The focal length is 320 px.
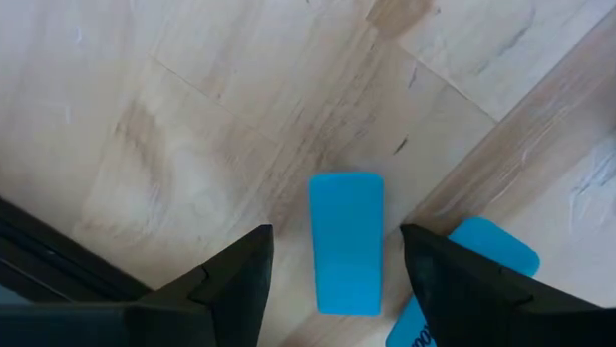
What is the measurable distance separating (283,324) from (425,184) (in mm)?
71

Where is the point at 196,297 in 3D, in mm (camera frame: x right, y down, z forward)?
(-21, 23, 60)

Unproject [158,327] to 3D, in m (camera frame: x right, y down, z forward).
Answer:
(-0.019, 0.020, 0.041)

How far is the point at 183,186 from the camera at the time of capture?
0.329 feet

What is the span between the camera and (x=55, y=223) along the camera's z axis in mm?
112

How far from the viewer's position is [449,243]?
0.09 metres

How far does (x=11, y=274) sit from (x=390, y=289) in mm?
132

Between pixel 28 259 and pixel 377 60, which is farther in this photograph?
pixel 28 259

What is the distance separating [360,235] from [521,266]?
4.2 cm

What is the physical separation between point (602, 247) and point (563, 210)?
0.060 feet

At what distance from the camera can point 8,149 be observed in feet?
0.34

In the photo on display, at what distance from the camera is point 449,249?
8.2cm

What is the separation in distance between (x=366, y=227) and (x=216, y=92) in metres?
0.06

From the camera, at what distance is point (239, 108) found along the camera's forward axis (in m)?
0.09

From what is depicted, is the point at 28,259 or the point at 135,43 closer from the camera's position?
the point at 135,43

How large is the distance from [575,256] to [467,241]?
3.7cm

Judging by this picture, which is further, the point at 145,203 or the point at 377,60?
the point at 145,203

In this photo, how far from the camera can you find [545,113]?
0.270 ft

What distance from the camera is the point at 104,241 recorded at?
0.11 meters

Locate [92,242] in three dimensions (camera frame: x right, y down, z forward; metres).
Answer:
(-0.076, 0.025, 0.113)

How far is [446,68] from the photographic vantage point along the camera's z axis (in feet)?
0.26
